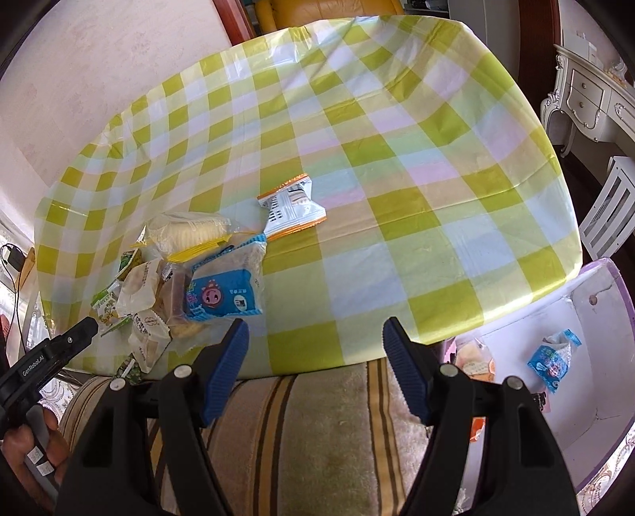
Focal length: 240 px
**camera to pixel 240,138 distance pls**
38.2 cm.

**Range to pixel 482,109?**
Roughly 20.2 cm from the viewpoint.

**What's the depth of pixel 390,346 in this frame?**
It's roughly 10.4 cm from the lens.

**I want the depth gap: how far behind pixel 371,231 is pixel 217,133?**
Close to 19.7 cm.

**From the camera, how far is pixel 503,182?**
Its depth is about 20.1 cm.

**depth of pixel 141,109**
Looks like 42.1 cm.

